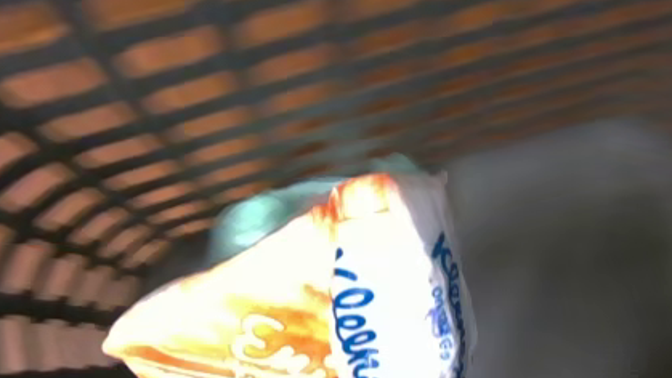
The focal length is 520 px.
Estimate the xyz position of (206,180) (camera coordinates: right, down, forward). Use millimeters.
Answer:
(-62, -4, 264)

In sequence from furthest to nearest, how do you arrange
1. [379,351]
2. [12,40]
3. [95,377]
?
[95,377] > [12,40] > [379,351]

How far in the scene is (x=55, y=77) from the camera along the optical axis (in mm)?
178

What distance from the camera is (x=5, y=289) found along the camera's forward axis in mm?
208

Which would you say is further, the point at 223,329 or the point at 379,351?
the point at 223,329

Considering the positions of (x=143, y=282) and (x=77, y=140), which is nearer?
(x=77, y=140)

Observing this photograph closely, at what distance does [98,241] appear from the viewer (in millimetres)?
261

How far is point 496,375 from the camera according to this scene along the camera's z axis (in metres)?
0.290

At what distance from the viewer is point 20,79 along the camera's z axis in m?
0.174

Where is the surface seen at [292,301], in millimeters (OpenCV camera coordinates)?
(-8, 23, 106)

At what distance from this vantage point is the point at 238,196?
289mm

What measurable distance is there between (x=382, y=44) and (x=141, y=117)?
3.78 inches

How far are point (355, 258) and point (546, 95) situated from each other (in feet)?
0.810

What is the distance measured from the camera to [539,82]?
26.9cm

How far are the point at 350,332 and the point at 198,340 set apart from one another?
4.8 cm

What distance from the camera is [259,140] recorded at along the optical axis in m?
0.247

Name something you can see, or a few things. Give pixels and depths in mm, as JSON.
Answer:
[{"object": "basket", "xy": [39, 95], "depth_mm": 183}, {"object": "snack packet", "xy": [382, 311], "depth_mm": 72}]

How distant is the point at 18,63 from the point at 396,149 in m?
0.180
